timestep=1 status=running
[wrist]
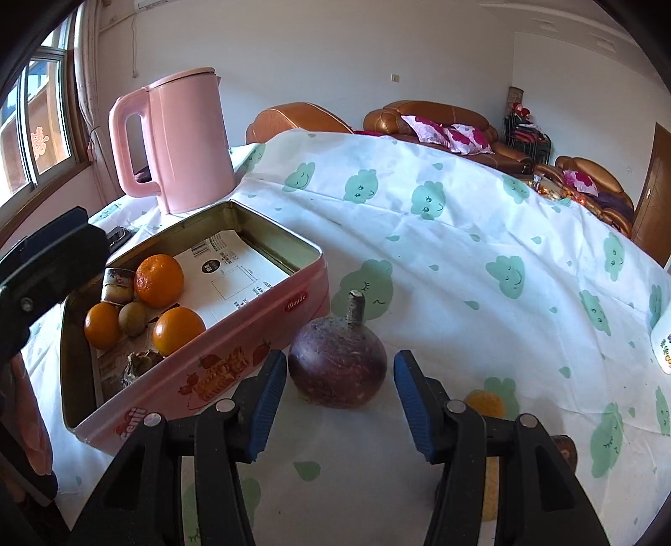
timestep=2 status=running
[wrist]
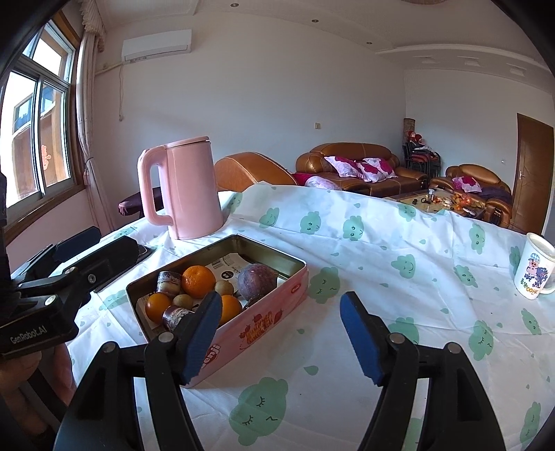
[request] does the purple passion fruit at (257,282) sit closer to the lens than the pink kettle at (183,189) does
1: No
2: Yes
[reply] 2
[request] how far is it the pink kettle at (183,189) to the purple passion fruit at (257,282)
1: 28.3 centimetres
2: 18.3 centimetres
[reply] 1
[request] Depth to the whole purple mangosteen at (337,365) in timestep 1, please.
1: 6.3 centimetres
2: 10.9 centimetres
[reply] 2
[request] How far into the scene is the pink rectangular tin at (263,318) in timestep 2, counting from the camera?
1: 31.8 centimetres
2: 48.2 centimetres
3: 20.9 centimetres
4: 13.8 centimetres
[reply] 3
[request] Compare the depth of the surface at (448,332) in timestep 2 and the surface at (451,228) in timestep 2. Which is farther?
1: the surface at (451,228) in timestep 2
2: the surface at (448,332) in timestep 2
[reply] 1
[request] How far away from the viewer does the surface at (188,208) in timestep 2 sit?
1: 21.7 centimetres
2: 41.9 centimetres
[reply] 2
